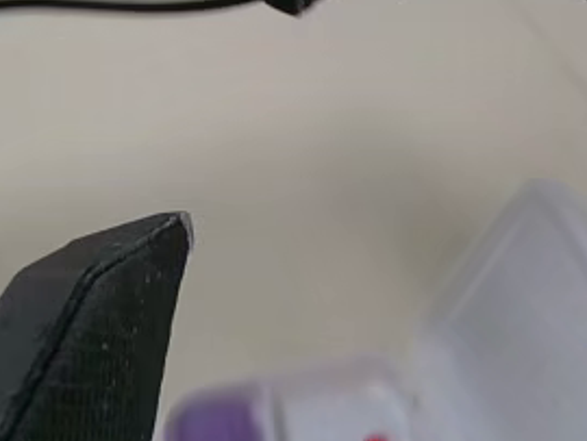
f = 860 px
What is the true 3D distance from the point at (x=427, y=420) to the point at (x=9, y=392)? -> It comes to 25.4 cm.
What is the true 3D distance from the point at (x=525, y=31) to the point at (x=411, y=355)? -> It comes to 24.4 cm.
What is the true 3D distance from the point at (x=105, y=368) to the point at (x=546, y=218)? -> It comes to 20.1 cm.
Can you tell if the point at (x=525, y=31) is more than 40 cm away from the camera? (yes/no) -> yes
